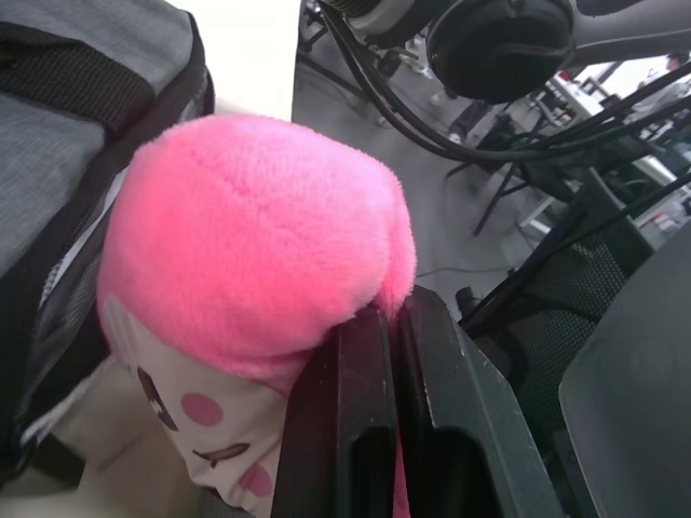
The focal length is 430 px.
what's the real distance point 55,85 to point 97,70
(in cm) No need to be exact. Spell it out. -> Two centimetres
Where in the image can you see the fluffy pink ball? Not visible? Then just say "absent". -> 249,248
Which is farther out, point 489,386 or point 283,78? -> Point 283,78
